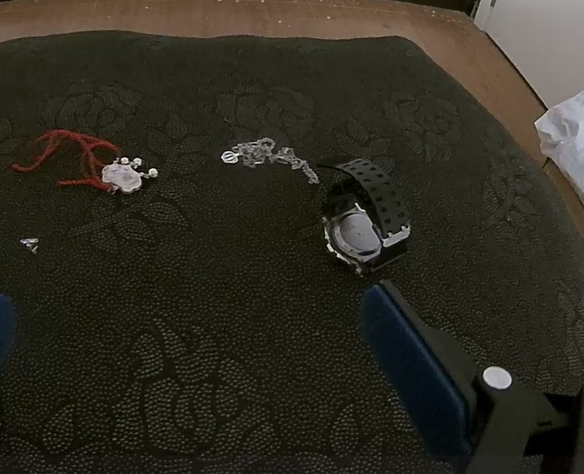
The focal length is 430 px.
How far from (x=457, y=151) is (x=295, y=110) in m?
0.167

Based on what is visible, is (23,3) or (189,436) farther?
(23,3)

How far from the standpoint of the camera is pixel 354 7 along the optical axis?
1473 mm

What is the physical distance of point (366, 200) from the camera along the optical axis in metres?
0.268

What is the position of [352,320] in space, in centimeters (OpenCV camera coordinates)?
(4.2, 5.6, 28.1)

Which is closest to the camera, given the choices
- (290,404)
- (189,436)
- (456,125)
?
(189,436)

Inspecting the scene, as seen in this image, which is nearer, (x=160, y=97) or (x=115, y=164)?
(x=115, y=164)

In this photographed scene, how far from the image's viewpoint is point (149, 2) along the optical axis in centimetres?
129.7

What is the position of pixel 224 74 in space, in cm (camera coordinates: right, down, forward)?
(-6.4, -16.2, 40.2)

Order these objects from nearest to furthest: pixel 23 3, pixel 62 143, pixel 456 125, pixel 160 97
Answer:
pixel 62 143
pixel 160 97
pixel 456 125
pixel 23 3

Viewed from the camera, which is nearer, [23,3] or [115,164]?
[115,164]

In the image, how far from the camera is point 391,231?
0.260 metres

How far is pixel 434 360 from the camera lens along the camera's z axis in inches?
3.39

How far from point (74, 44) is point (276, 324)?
1.246 feet

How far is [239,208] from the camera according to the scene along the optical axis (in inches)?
12.40

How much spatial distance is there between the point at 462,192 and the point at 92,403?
33.5 centimetres

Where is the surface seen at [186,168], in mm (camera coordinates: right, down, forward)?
(-83, -54, 327)

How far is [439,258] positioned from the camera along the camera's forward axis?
32.2 cm

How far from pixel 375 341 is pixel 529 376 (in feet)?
0.810

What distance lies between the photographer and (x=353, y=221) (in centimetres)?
30.4

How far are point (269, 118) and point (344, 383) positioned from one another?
0.237 meters

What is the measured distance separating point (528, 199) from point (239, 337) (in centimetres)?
30.7

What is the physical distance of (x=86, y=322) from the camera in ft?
0.801
